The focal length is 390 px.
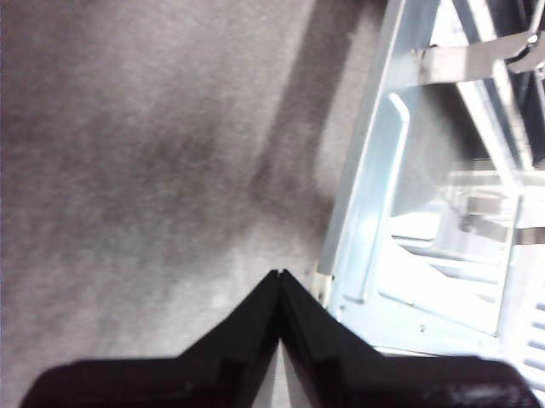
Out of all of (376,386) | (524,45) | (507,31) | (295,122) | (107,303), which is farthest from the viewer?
(507,31)

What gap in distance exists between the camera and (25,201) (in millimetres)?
102

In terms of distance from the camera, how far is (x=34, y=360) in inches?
4.25

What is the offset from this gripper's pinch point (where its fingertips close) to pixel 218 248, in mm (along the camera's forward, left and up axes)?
(30, 25, 12)

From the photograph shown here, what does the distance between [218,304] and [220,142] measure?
0.215 ft

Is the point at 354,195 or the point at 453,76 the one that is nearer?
the point at 354,195

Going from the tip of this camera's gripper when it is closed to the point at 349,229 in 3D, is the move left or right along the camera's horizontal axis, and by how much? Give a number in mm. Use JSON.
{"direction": "right", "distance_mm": 23}

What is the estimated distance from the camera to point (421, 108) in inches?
10.04

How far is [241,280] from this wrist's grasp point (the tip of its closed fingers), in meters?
0.046

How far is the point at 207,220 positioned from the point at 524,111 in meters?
0.244

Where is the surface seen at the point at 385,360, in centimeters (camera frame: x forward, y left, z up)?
(5.6, -1.5, -2.3)

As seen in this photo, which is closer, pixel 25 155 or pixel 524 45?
pixel 25 155

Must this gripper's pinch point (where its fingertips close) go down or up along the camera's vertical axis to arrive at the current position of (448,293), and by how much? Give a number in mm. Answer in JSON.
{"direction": "down", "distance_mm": 37}

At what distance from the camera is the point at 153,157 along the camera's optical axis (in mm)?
127

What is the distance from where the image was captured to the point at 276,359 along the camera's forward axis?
0.114 m

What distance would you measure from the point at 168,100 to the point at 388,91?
3.28 inches

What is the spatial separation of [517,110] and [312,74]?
0.167m

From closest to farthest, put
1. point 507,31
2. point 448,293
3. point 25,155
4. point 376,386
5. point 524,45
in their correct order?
1. point 376,386
2. point 25,155
3. point 524,45
4. point 507,31
5. point 448,293

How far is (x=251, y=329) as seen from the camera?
0.090 metres

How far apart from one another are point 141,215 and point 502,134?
0.265m

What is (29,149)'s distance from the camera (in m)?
0.101

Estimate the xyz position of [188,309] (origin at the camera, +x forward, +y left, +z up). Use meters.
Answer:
(0.146, 0.034, -0.040)

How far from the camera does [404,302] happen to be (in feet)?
0.789

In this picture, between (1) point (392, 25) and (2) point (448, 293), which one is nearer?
(1) point (392, 25)

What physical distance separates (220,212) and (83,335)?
62 mm

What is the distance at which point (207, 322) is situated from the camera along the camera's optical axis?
15.4 centimetres

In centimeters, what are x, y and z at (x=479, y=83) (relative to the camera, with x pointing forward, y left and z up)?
(22.6, -11.6, 7.0)
